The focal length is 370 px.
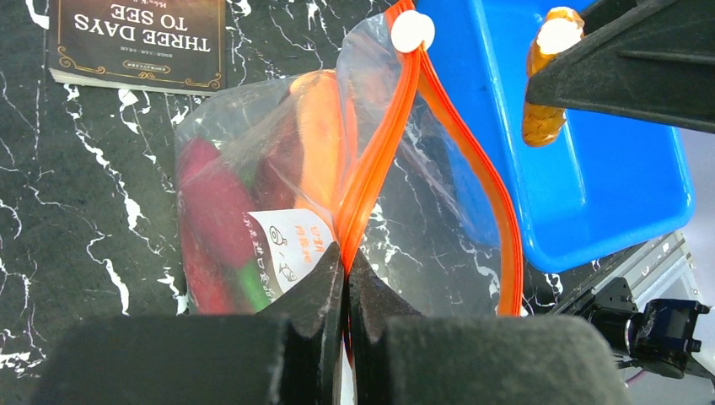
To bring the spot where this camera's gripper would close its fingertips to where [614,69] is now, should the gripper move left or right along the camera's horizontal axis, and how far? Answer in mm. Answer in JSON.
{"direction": "right", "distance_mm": 107}

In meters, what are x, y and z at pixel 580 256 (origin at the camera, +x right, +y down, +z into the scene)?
(0.235, 0.052, 0.370)

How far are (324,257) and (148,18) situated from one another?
1.141 feet

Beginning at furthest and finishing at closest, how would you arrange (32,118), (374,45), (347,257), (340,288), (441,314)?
(441,314)
(32,118)
(374,45)
(347,257)
(340,288)

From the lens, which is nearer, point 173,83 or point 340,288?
point 340,288

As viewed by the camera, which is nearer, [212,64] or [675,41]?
[675,41]

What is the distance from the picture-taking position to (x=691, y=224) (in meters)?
0.634

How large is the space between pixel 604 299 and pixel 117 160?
67.3 cm

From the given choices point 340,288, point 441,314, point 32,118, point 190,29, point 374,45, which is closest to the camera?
point 340,288

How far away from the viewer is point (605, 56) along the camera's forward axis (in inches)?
5.62

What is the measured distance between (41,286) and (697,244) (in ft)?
3.063

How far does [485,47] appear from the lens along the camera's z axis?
35.3 centimetres

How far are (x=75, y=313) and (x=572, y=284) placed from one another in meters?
0.613

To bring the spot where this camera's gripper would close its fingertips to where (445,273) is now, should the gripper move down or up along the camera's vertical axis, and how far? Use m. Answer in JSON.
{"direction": "down", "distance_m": 0.066}

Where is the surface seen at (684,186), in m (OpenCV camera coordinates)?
(0.424, -0.024, 0.458)

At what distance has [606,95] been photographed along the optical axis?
0.486 feet

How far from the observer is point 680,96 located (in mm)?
139

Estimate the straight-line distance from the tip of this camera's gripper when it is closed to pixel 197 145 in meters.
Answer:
0.236

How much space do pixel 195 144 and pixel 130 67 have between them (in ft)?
0.311

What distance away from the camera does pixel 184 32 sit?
0.357m

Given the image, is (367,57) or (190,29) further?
(190,29)

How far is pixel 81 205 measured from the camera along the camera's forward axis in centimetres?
31.5

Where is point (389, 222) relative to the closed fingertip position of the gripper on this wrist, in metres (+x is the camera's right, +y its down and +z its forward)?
(0.048, 0.000, 0.283)

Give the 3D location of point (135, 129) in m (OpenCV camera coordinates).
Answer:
(-0.202, -0.072, 0.338)

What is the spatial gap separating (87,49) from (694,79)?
413 mm

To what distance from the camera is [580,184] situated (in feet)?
1.845

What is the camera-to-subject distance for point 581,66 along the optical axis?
147 millimetres
